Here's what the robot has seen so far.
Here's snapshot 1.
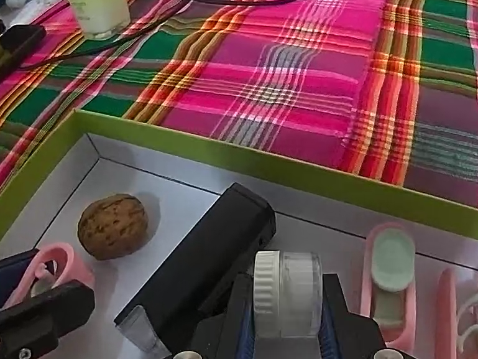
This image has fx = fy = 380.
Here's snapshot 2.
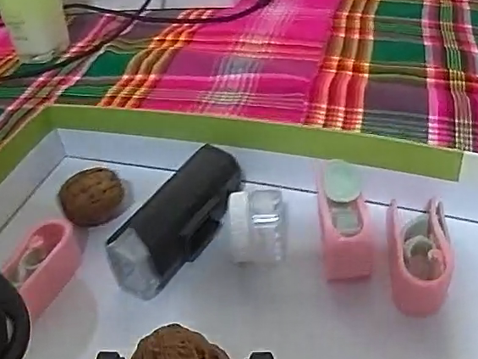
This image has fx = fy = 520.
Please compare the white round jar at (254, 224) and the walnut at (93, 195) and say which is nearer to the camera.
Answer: white round jar
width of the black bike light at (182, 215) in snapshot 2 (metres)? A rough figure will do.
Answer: 0.03
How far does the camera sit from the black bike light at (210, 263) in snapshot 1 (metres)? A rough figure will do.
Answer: 0.12
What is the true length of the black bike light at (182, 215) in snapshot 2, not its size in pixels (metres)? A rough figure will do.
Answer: 0.07
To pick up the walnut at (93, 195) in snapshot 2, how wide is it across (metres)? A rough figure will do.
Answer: 0.03
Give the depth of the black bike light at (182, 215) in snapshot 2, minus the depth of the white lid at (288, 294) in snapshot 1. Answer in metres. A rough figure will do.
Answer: 0.09
